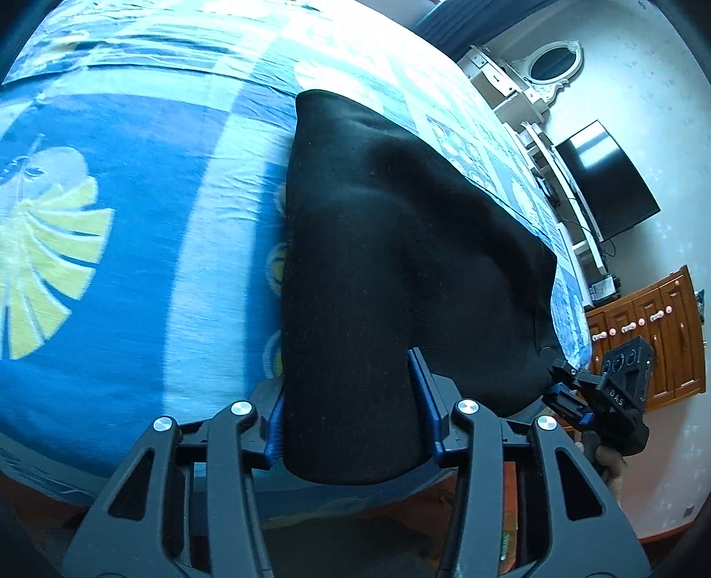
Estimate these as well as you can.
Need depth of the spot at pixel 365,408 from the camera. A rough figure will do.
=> 82 millimeters
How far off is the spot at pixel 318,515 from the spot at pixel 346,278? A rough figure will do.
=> 220 millimeters
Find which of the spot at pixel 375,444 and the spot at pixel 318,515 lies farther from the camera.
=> The spot at pixel 318,515
